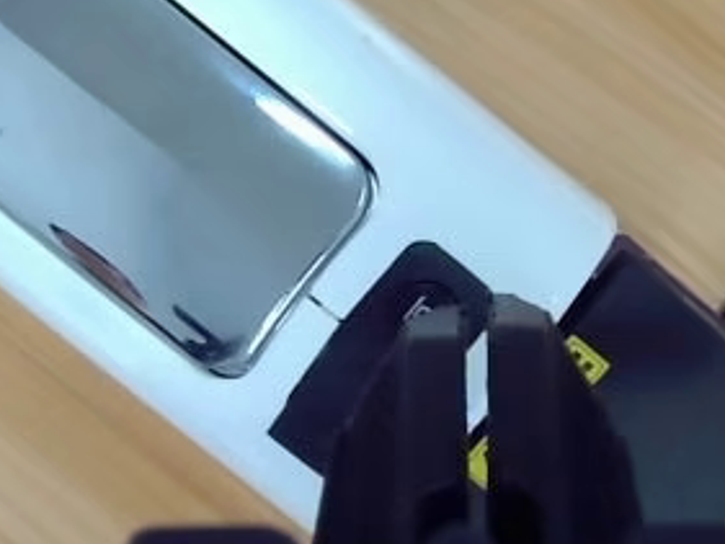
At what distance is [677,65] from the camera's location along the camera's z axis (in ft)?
1.097

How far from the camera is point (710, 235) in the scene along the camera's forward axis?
13.03 inches

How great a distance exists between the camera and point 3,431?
390 millimetres

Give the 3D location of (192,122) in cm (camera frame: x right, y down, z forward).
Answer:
(-3.0, -2.6, 14.4)

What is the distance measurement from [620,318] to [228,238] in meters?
0.095

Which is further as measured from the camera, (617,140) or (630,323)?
(617,140)

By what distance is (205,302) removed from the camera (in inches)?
5.59

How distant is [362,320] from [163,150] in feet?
0.152

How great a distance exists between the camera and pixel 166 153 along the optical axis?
0.471ft

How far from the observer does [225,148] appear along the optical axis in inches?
5.60

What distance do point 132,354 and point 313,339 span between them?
0.127 feet

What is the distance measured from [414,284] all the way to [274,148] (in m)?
0.035

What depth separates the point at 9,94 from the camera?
15.0 centimetres

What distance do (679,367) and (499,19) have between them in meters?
0.219

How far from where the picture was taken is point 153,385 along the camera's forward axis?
154mm

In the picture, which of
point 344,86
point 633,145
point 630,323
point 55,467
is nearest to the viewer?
point 344,86

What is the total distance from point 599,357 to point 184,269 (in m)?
0.099

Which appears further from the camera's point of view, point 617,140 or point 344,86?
point 617,140

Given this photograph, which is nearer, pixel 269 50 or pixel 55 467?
pixel 269 50

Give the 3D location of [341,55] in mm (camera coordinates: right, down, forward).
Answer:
(-3, -41, 151)

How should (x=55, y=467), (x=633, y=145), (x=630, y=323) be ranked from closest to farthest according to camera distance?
(x=630, y=323) → (x=633, y=145) → (x=55, y=467)

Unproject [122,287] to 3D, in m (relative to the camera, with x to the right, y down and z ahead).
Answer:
(-0.043, 0.003, 0.147)

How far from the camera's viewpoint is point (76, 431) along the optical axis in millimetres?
383
